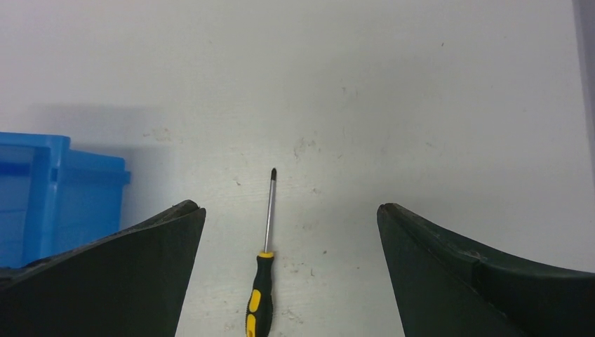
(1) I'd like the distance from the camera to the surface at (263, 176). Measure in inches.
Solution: about 14.6in
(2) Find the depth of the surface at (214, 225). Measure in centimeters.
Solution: about 37.3cm
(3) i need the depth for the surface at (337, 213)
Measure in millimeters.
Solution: about 363mm
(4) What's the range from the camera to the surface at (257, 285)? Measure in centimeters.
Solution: about 34.5cm
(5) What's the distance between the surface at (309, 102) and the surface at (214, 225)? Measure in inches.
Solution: about 7.5in
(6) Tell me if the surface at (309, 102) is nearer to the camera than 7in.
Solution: no
